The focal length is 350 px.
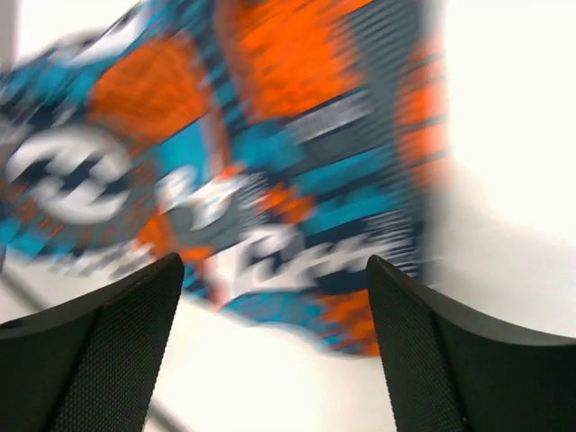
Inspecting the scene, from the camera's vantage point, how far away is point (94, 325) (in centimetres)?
8.0

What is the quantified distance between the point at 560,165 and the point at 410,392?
20.0cm

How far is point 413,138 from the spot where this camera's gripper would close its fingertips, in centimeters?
15.6

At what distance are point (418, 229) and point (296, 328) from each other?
0.143 m

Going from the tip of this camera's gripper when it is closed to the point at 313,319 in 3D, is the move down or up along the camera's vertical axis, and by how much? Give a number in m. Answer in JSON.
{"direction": "down", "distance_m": 0.070}

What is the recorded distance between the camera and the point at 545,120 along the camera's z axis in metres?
0.215

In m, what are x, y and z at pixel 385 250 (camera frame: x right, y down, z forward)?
(0.075, 0.022, 0.273)

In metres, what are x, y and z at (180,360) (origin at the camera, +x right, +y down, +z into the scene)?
(-0.126, 0.161, 0.411)

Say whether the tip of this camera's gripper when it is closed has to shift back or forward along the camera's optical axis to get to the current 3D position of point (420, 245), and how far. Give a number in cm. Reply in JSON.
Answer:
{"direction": "forward", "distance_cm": 11.2}

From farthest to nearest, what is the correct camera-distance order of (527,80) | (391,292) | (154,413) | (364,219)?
(154,413) → (364,219) → (527,80) → (391,292)

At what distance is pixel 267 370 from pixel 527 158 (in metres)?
0.289

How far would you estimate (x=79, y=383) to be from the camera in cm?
7.5

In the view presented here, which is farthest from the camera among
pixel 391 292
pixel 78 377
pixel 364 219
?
pixel 364 219

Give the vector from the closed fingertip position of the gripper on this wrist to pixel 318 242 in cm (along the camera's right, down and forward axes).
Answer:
(3.1, 0.0, 14.5)

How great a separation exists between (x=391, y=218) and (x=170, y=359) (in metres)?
0.315

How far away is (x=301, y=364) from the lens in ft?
1.099

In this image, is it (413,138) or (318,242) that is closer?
(413,138)

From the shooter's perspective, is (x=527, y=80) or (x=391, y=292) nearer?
(x=391, y=292)

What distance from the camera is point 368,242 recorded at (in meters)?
0.277

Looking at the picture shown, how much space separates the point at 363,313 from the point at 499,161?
0.497 feet

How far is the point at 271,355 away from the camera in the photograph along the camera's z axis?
0.350 meters

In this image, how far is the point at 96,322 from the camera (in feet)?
0.267

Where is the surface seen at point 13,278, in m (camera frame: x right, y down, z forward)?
(-0.438, 0.089, 0.556)

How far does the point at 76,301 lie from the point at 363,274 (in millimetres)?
223

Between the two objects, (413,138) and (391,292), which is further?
(413,138)

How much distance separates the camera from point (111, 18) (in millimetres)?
357

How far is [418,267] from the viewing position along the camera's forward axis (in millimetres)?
265
